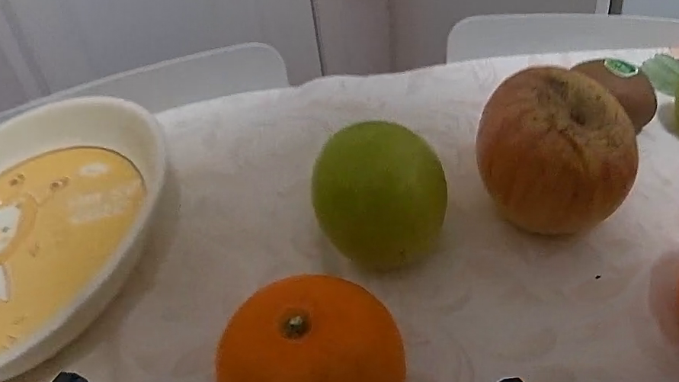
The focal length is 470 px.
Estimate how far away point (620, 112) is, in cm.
14.9
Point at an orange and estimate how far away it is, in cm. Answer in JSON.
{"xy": [309, 366], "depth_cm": 11.9}
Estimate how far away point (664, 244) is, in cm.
16.6
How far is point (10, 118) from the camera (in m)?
0.27
